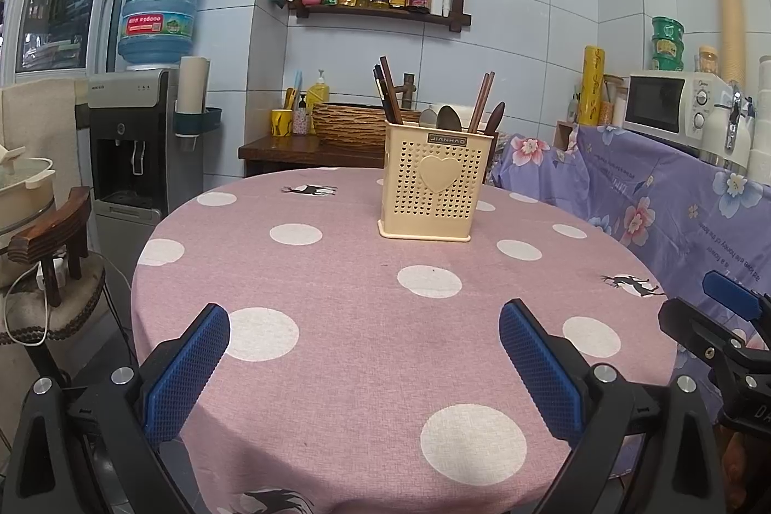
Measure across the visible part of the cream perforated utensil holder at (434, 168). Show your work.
Actual size ~ 13.3 cm
Edge pixels: (383, 180), (479, 188)
Size in pixels = sqrt((479 - 383)**2 + (188 - 180)**2) = 96 px
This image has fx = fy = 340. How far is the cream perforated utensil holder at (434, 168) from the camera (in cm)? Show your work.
Depth = focal length * actual size / size in pixels = 340 * 13.3 / 96 = 47.1 cm
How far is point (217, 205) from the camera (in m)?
0.51
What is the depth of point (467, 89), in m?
1.36
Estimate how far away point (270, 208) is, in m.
0.53
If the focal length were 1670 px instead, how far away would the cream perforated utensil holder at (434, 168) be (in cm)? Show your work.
Depth = focal length * actual size / size in pixels = 1670 * 13.3 / 96 = 231.4 cm
